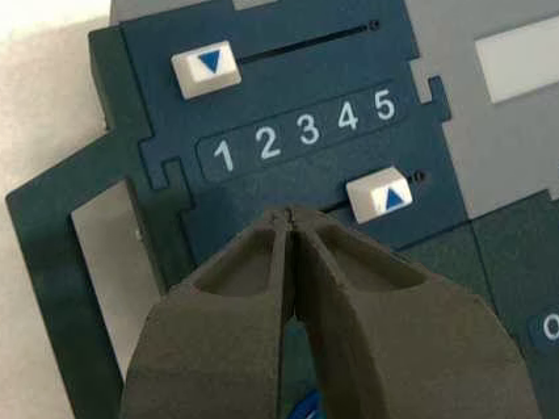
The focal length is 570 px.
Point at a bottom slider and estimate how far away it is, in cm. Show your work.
Pixel: (381, 195)
Edge pixels: (351, 204), (407, 183)
Apparent size = sqrt((407 - 351)^2 + (204 - 183)^2) = 60 px
Actual size: about 2.0 cm
Depth = focal length * actual size / apparent size = 570 * 2.0 / 60 = 19.0 cm
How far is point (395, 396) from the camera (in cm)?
6.9
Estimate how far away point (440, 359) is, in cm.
7.1
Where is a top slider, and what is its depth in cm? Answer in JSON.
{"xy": [206, 68], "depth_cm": 17.0}
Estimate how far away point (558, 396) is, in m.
0.212
